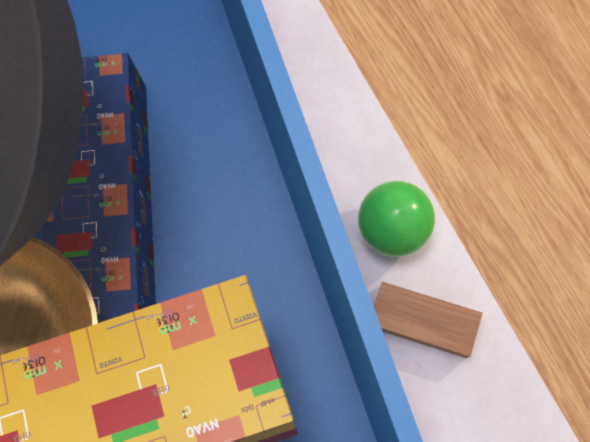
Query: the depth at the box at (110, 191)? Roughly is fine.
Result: 589 mm
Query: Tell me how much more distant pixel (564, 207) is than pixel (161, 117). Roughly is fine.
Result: 615 mm
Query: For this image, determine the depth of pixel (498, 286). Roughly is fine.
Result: 1261 mm
